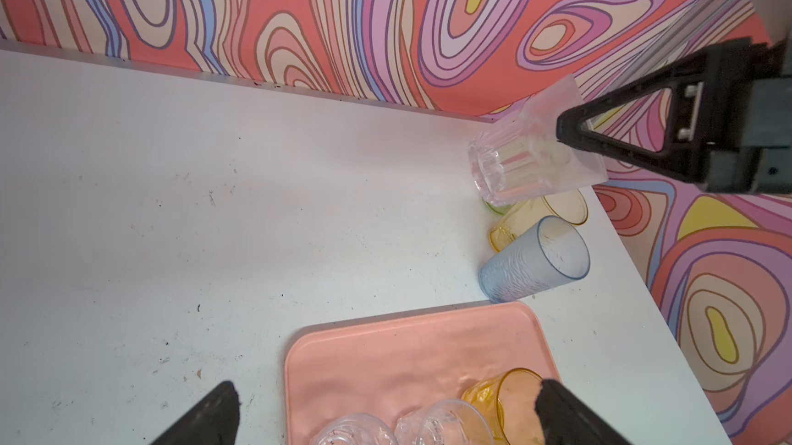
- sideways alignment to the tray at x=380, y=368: left: 0.7 cm
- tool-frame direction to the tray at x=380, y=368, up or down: down
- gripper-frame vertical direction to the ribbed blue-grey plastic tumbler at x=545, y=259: down
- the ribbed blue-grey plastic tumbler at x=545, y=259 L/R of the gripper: right
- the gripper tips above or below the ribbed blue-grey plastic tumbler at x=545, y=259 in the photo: below
